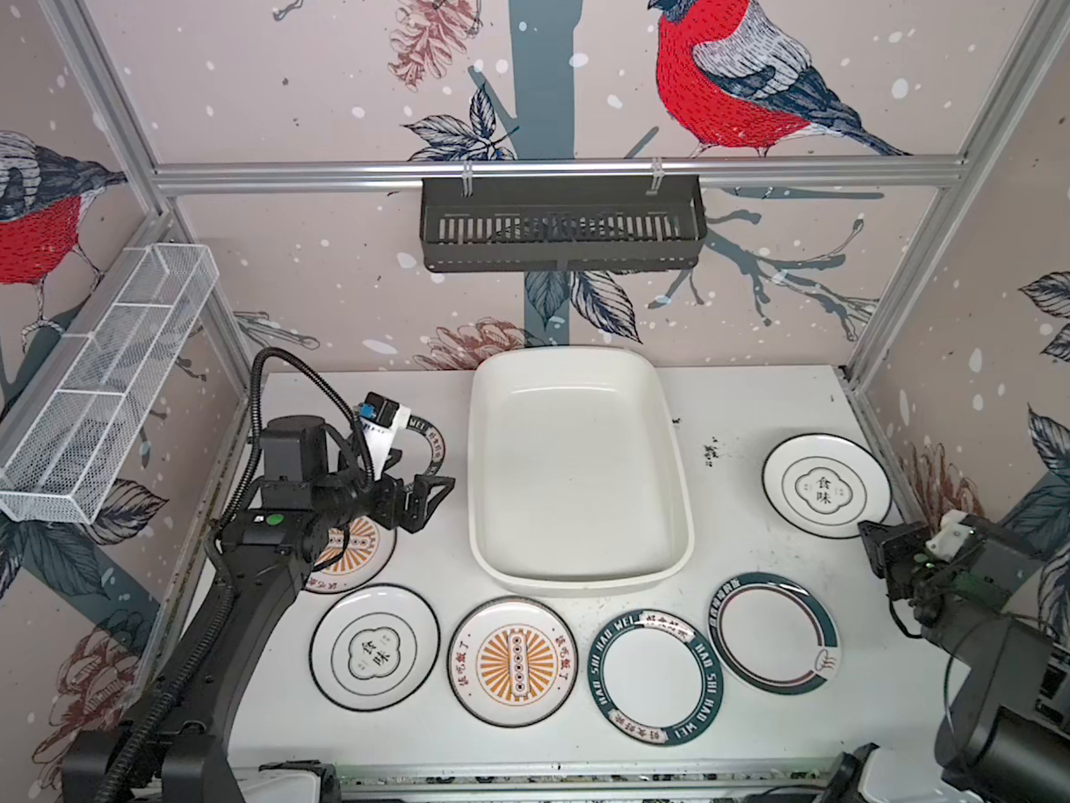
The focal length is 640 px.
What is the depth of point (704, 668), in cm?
86.8
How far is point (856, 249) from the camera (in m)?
1.063
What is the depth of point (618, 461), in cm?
109.2
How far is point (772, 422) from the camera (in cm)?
115.8
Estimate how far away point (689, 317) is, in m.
1.184
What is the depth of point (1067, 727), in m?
0.476
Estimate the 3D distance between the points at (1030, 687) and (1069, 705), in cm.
5.6
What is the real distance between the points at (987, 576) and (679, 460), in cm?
41.0
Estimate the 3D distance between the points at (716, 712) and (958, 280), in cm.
74.6
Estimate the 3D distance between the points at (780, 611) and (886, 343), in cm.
58.1
